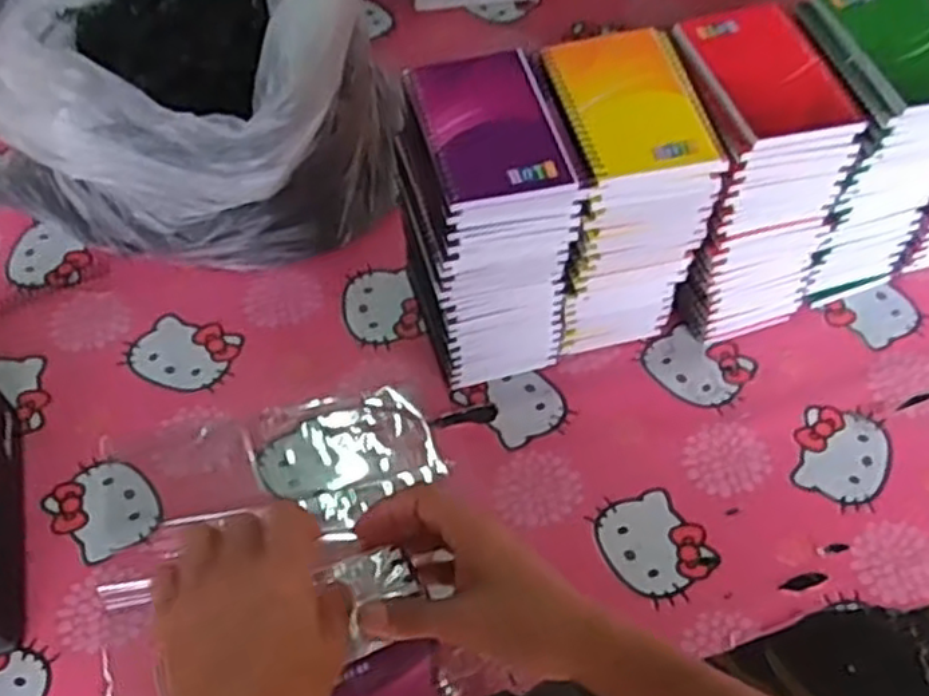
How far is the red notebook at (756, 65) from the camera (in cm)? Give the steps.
Edge pixels: (672, 31), (864, 121)
True size ≈ 14.1 cm
Size in the image = √((864 - 672)² + (121 - 31)²) = 212 px
Focal length ≈ 870 px
Depth = focal length · true size / size in the image = 870 · 14.1 / 212 = 57.9 cm
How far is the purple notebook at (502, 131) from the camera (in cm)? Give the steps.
Edge pixels: (464, 60), (514, 197)
True size ≈ 9.3 cm
Size in the image = √((514 - 464)² + (197 - 60)²) = 146 px
Depth = focal length · true size / size in the image = 870 · 9.3 / 146 = 55.4 cm
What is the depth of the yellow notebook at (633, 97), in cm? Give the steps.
Edge pixels: (542, 52), (724, 169)
True size ≈ 14.1 cm
Size in the image = √((724 - 542)² + (169 - 52)²) = 216 px
Depth = focal length · true size / size in the image = 870 · 14.1 / 216 = 56.8 cm
